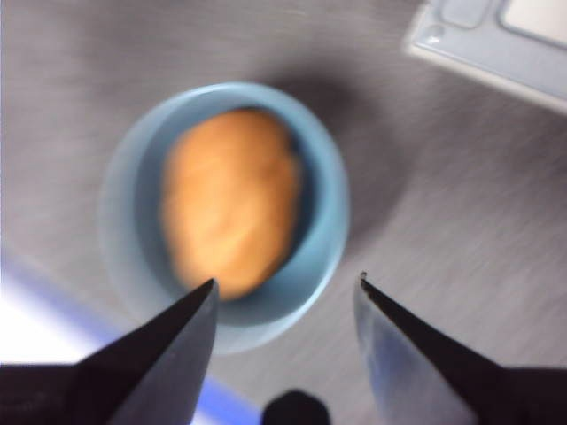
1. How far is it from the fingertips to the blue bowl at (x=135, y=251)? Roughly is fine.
Approximately 4 in.
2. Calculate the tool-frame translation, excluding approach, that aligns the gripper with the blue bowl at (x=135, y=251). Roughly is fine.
Left 3 in; down 1 in.
